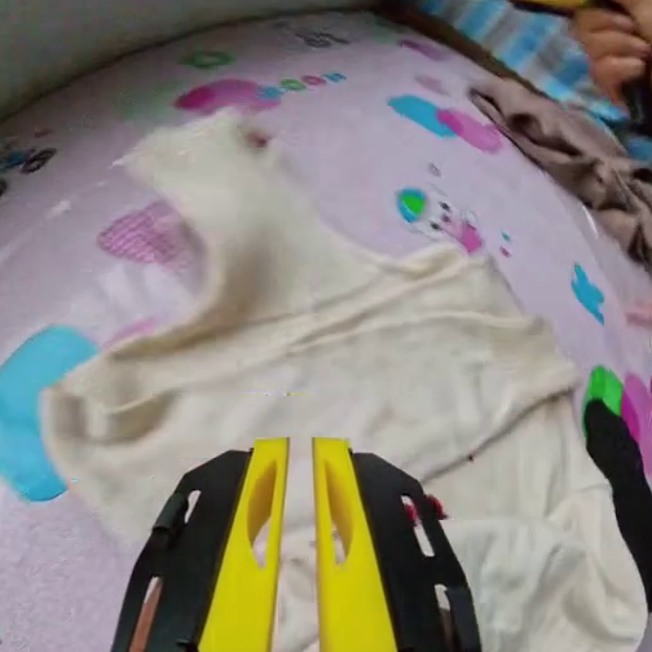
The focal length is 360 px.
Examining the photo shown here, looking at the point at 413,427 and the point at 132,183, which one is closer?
the point at 413,427

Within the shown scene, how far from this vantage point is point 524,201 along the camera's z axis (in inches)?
18.20

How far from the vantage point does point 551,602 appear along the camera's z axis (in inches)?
7.11

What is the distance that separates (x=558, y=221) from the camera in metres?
0.468

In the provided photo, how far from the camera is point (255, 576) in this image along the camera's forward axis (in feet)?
0.203

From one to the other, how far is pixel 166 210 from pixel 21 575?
1.012 feet

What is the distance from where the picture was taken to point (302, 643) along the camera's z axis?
0.158 metres

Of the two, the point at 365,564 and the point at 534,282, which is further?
the point at 534,282

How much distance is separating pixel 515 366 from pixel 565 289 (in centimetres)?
17.1

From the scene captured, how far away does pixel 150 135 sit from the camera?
0.361 meters

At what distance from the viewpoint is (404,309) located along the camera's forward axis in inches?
11.72

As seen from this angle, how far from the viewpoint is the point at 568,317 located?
0.368 metres

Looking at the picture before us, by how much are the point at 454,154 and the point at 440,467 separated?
414 millimetres

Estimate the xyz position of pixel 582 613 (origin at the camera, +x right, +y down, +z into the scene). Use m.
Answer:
(0.199, 0.184, 0.169)

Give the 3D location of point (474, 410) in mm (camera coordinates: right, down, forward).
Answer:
(116, 59, 267)

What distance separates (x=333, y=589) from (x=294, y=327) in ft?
0.697

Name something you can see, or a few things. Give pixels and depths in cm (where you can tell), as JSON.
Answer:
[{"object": "white turtleneck sweater", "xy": [356, 361], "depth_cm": 26.4}, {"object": "black sock", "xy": [641, 521]}]

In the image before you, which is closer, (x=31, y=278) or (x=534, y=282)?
(x=31, y=278)
